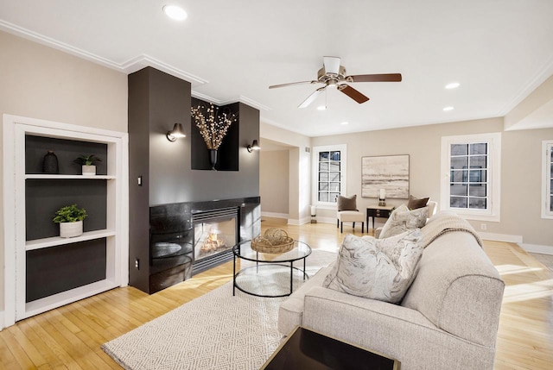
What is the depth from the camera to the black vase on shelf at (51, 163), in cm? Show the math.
Edges: (50, 150), (50, 174)
Physical span across the line of sight ≈ 23.5 cm
Apparent span = 174 - 150 = 24 px
Focal length ≈ 250 px
Depth = focal length * physical span / apparent span = 250 * 23.5 / 24 = 244.8 cm
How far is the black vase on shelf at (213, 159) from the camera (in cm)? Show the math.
Edges: (213, 149), (213, 170)
Physical span across the line of sight ≈ 31.6 cm
Apparent span = 170 - 149 = 21 px
Depth = focal length * physical span / apparent span = 250 * 31.6 / 21 = 376.2 cm
